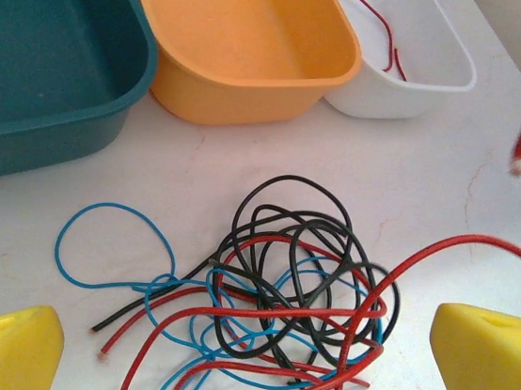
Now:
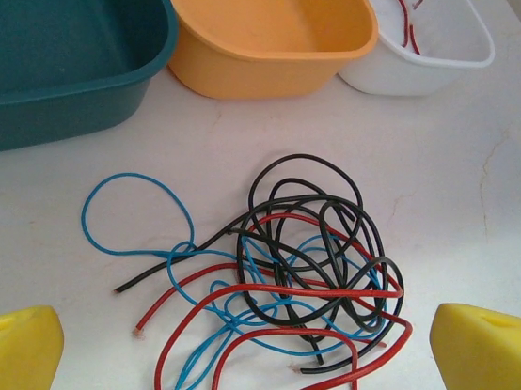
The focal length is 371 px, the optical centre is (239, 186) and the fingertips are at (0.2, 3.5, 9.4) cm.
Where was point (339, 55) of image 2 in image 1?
[322, 82]
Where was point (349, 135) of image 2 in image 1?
[335, 159]
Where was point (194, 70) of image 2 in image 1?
[176, 97]
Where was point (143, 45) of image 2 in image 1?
[124, 72]
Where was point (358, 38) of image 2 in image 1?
[341, 64]
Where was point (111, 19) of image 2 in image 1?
[93, 43]
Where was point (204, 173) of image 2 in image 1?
[186, 201]
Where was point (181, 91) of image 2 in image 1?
[164, 116]
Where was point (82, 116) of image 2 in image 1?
[57, 146]
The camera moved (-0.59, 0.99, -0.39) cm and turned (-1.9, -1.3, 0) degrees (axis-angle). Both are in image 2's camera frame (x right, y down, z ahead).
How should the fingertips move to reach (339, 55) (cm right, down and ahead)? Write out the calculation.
Same point in image 1: (322, 82)
Lens distortion: small
Without the rotation = (322, 82) rotated by (1.9, 1.3, 0) degrees = (332, 68)
Parallax in y = 68 - 55 = 13 px
Pixels from centre = 68 - 186 = -118 px
Depth = (focal length * move down - pixels from centre * move ahead) / parallax = (371 * 0.99 - (-118) * (-0.39)) / 13 = (367.29 - 46.02) / 13 = 321.27 / 13 = 24.7 cm
Right of the camera = (x - centre x) * depth / focal length = (339 - 239) * 24.7 / 371 = 6.7 cm
Down from the camera = (y - centre y) * depth / focal length = (55 - 186) * 24.7 / 371 = -8.7 cm
From the fingertips = (right, down, depth) - fingertips = (6.7, -8.7, 24.7) - (0.2, 3.5, 9.4) = (6.5, -12.2, 15.3) cm
Is that point where the fingertips would close? no
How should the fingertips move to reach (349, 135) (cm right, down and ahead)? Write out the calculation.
Same point in image 1: (335, 159)
Lens distortion: small
Without the rotation = (335, 159) rotated by (1.9, 1.3, 0) degrees = (344, 146)
Parallax in y = 146 - 135 = 11 px
Pixels from centre = 146 - 186 = -40 px
Depth = (focal length * move down - pixels from centre * move ahead) / parallax = (371 * 0.99 - (-40) * (-0.39)) / 11 = (367.29 - 15.6) / 11 = 351.69 / 11 = 32.0 cm
Right of the camera = (x - centre x) * depth / focal length = (349 - 239) * 32.0 / 371 = 9.5 cm
Down from the camera = (y - centre y) * depth / focal length = (135 - 186) * 32.0 / 371 = -4.4 cm
From the fingertips = (right, down, depth) - fingertips = (9.5, -4.4, 32.0) - (0.2, 3.5, 9.4) = (9.3, -7.9, 22.6) cm
Is that point where the fingertips would close? no
